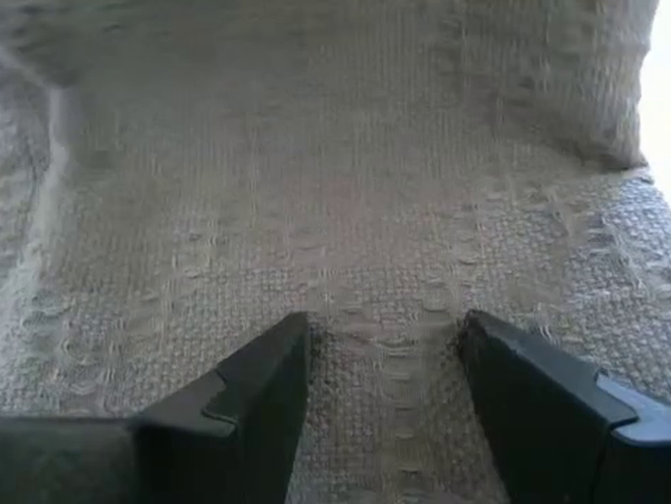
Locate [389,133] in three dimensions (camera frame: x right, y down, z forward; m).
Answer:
(0.015, -0.034, 0.131)

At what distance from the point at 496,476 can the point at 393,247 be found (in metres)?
0.057

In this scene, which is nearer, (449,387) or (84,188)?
(449,387)

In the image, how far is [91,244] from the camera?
0.122 meters

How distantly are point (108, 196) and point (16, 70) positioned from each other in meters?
0.047

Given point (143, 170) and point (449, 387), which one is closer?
point (449, 387)

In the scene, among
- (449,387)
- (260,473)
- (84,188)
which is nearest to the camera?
(260,473)

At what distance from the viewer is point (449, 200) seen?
0.410 ft

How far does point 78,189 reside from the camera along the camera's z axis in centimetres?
13.0

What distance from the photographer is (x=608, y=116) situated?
124mm

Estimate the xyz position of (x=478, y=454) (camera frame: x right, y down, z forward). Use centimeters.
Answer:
(2.9, 4.1, 9.2)

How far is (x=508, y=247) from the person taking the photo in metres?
0.117

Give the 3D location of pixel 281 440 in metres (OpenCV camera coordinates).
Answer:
(-0.010, 0.033, 0.079)

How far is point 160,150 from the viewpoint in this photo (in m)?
0.134

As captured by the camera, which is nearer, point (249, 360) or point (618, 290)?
point (249, 360)

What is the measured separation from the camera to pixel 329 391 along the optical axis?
100 millimetres

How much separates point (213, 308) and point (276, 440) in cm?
4.5

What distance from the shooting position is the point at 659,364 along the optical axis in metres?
0.100

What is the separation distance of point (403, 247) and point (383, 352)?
2.9cm

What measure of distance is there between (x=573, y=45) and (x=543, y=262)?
59 millimetres

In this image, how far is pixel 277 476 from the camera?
78mm

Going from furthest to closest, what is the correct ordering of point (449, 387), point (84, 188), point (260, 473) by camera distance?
point (84, 188), point (449, 387), point (260, 473)
